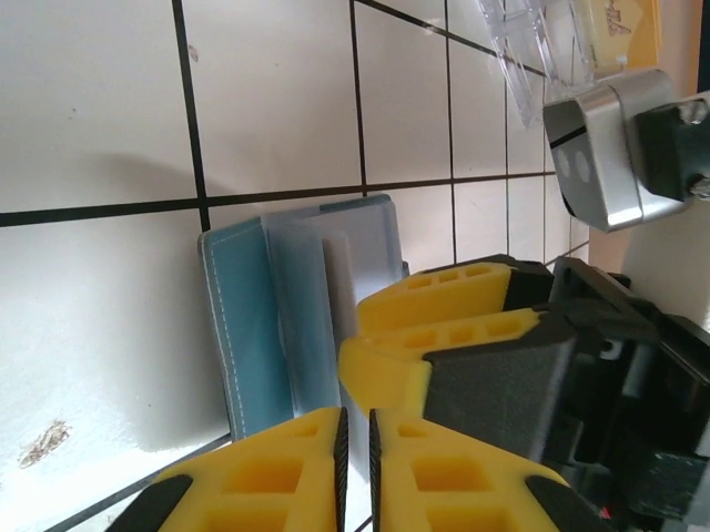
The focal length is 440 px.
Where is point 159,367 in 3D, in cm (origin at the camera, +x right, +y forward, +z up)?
(-7.2, 16.3, -3.7)

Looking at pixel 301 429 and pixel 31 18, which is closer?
pixel 301 429

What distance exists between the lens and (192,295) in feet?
0.56

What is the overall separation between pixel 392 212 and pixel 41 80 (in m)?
0.17

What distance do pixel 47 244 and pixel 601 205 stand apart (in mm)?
169

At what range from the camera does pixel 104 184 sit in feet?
0.47

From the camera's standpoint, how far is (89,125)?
140 millimetres

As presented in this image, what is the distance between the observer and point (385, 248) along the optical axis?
0.25 meters

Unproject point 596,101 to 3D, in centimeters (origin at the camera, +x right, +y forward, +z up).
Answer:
(6.9, 12.3, 4.7)

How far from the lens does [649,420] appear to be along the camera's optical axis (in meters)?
0.12

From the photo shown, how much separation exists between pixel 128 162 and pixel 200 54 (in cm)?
5.2

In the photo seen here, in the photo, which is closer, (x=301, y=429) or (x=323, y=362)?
(x=301, y=429)

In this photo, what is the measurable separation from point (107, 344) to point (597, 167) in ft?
0.55

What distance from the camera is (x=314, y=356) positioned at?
0.600 ft

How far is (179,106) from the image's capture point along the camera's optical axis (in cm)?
16.2

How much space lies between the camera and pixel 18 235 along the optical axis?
0.13m

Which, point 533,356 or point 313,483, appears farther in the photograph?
point 533,356

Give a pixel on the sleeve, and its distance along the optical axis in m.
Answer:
(338, 277), 0.162 m
